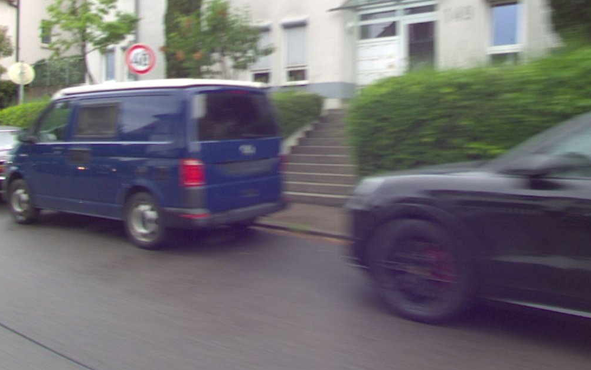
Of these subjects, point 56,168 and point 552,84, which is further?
point 56,168

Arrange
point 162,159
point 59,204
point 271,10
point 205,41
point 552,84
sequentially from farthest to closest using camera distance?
1. point 271,10
2. point 205,41
3. point 59,204
4. point 552,84
5. point 162,159

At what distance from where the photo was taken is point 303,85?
14652 mm

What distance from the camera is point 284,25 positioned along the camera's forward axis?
14.8 m

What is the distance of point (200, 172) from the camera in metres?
6.64

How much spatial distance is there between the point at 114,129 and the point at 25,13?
2287cm

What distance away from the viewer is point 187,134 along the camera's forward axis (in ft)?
21.6

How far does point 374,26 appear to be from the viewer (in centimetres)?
1521

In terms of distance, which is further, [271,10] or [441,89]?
[271,10]

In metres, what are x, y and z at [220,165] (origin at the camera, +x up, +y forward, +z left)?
(0.22, 6.86, 0.88)

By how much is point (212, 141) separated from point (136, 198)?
1260mm

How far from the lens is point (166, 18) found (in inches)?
673

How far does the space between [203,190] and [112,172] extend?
4.81 ft

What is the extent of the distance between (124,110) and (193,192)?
1.60 metres

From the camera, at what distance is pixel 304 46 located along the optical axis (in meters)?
14.7

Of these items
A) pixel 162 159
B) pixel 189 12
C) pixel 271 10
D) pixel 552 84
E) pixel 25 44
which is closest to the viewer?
pixel 162 159

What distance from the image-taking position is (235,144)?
6972 millimetres

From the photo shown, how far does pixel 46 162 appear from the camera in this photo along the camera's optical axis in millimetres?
8228

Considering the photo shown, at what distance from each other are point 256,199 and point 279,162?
0.64m

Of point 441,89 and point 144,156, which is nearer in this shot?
point 144,156

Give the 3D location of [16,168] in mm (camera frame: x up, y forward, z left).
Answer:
(239, 8830, 4195)

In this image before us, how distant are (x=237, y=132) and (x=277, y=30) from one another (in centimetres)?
847

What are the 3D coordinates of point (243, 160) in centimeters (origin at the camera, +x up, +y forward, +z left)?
(29, 707, 63)
